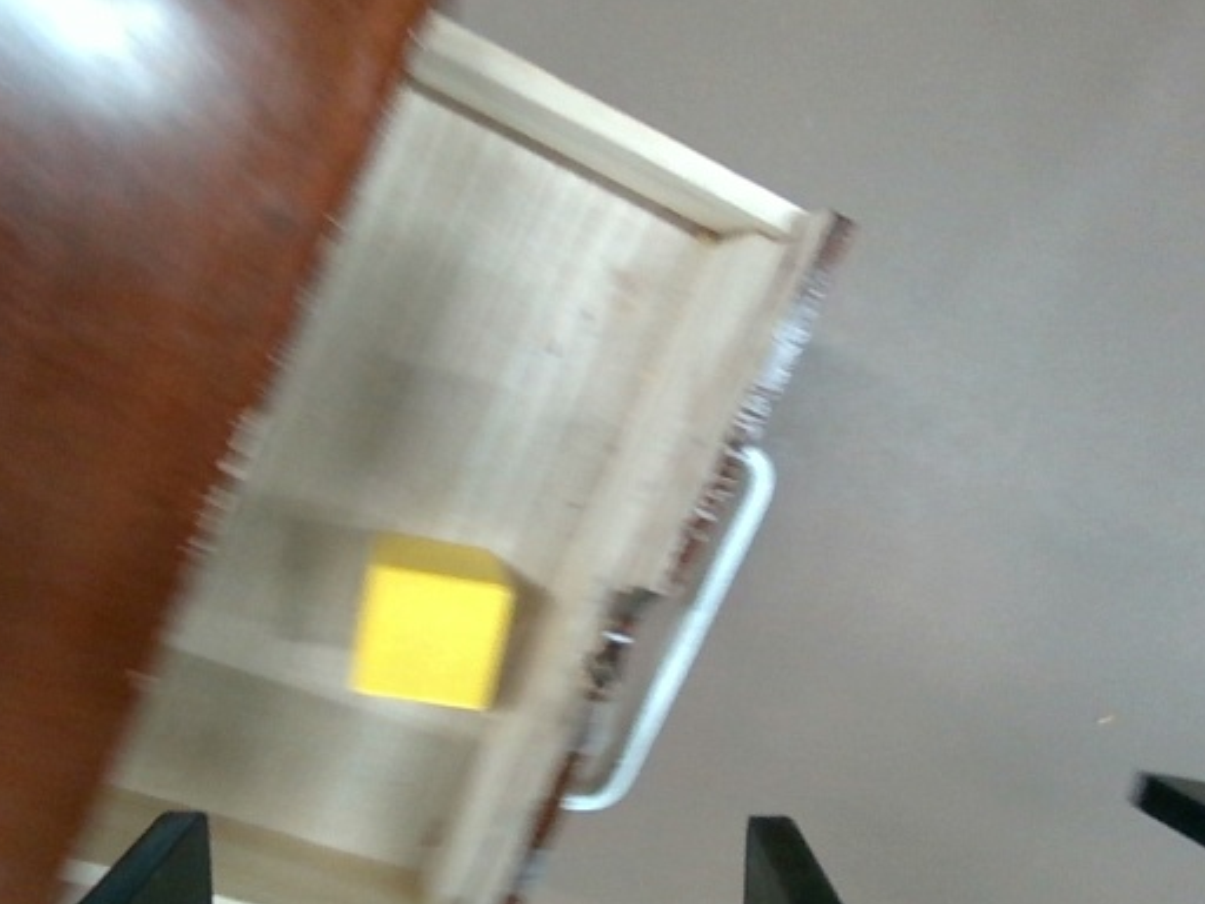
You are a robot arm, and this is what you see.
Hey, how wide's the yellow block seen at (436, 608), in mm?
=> 52 millimetres.
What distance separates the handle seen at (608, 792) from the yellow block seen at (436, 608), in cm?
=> 11.2 centimetres.
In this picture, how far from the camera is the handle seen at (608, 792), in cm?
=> 37.0 centimetres.
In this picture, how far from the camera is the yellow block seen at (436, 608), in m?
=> 0.324 metres.
